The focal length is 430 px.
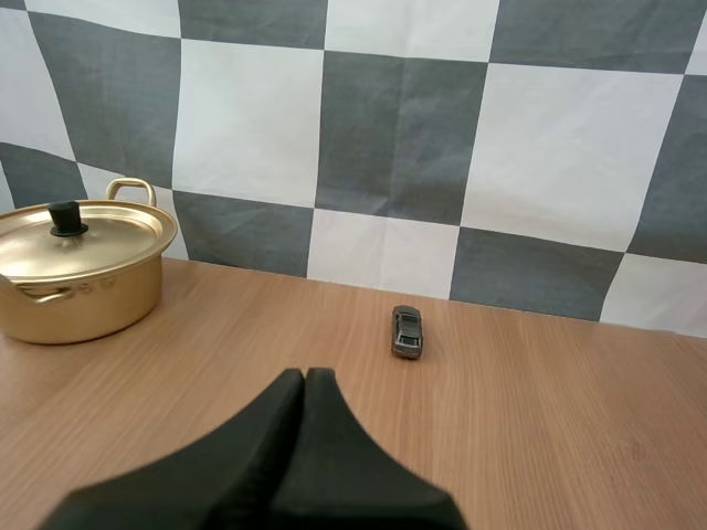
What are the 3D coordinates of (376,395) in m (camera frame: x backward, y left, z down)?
(-0.325, -0.015, 0.096)

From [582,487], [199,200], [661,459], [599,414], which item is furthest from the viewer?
[199,200]

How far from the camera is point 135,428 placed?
0.28 m

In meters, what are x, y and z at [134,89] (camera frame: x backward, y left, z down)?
(-0.456, 0.238, -0.193)

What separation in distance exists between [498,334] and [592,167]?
0.18 meters

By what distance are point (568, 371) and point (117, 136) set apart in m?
0.52

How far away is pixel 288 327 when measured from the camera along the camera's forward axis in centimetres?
39.3

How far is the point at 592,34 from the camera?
36.0cm

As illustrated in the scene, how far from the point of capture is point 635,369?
0.38 m

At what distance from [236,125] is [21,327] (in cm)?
26.9

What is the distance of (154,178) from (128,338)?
199 mm

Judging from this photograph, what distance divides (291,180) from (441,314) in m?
0.21

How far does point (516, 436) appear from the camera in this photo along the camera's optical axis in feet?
0.98

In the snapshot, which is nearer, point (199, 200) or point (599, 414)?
point (599, 414)

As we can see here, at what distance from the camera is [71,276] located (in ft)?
1.01

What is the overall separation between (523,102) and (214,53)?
30.9cm

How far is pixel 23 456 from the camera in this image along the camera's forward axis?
0.26m

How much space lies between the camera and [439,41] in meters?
0.39

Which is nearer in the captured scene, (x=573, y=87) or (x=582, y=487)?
(x=582, y=487)

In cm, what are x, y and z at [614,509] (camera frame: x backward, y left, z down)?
(-25.5, -15.6, 14.5)

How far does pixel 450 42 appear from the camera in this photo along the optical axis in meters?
0.39

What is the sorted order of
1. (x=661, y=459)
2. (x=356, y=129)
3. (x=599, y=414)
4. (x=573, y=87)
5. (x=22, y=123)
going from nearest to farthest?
(x=661, y=459) → (x=599, y=414) → (x=573, y=87) → (x=356, y=129) → (x=22, y=123)

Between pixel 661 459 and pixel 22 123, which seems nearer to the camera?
pixel 661 459
